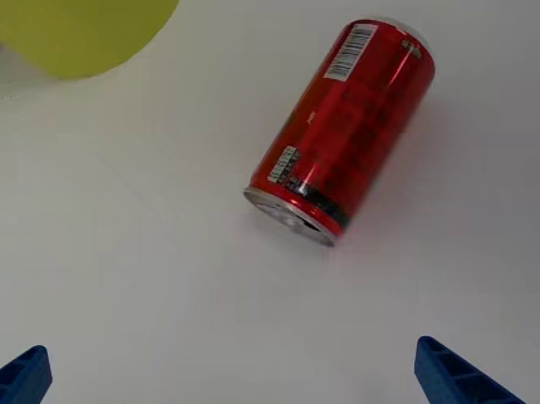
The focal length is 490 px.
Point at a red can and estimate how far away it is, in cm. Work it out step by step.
Location: (333, 144)
Edges: (301, 98), (388, 151)
Size in pixels = √((388 − 301)² + (151 − 98)²) = 102 px
True size ≈ 4.8 cm
Depth = focal length × true size / size in pixels = 490 × 4.8 / 102 = 23.1 cm
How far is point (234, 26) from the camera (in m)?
0.34
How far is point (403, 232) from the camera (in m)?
0.24
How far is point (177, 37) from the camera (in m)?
0.36
